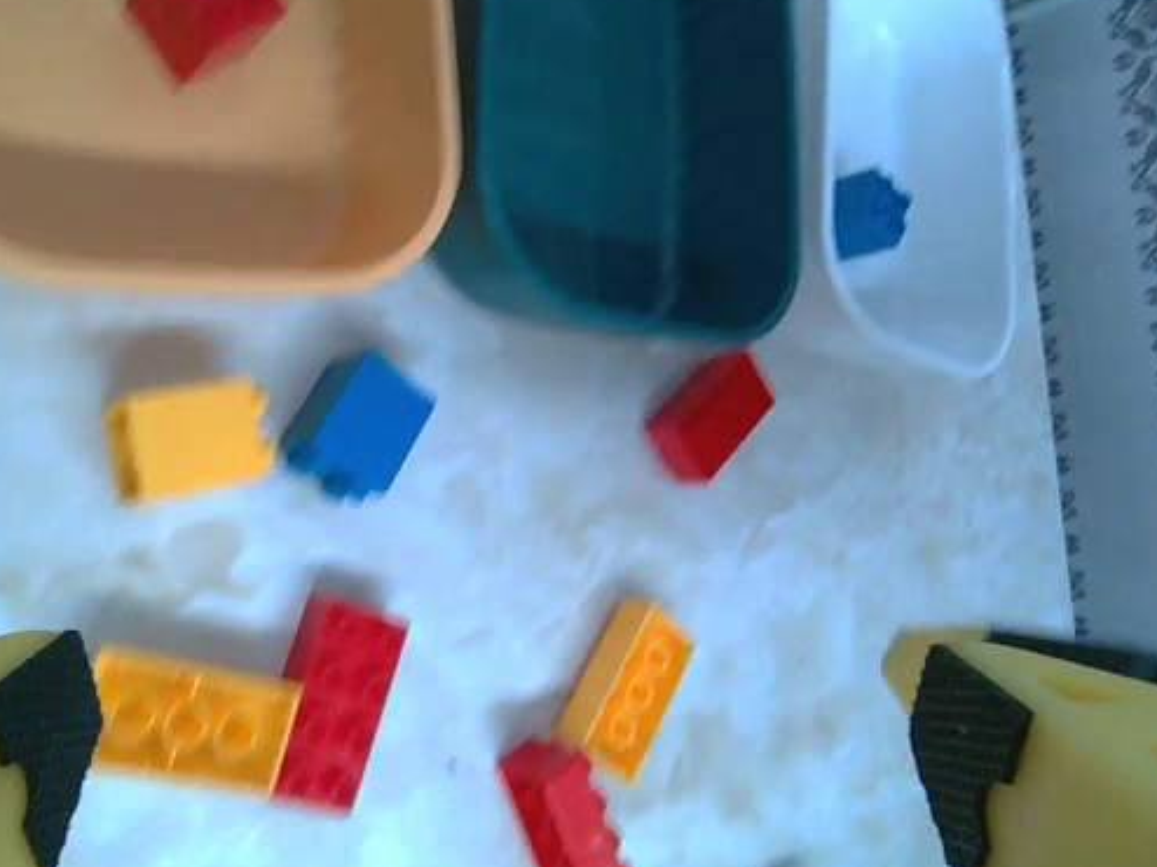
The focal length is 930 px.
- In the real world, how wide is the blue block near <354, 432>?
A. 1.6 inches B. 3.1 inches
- A
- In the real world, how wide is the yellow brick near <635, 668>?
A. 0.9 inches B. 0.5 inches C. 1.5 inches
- C
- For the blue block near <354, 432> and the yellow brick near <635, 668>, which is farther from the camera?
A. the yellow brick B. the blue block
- A
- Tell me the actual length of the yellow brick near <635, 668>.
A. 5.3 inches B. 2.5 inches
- B
